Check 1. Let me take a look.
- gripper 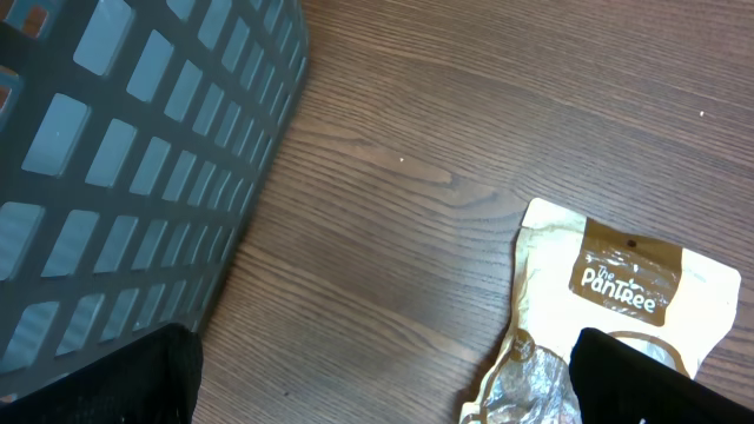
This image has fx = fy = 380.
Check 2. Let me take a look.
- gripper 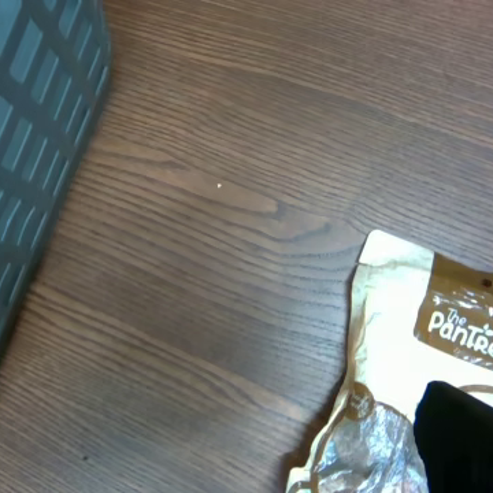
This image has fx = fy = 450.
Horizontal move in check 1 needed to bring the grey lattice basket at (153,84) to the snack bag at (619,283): right.
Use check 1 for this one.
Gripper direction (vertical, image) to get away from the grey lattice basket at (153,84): down.
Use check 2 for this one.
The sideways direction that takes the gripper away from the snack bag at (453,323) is left.
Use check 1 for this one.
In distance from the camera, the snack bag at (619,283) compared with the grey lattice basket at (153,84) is farther.
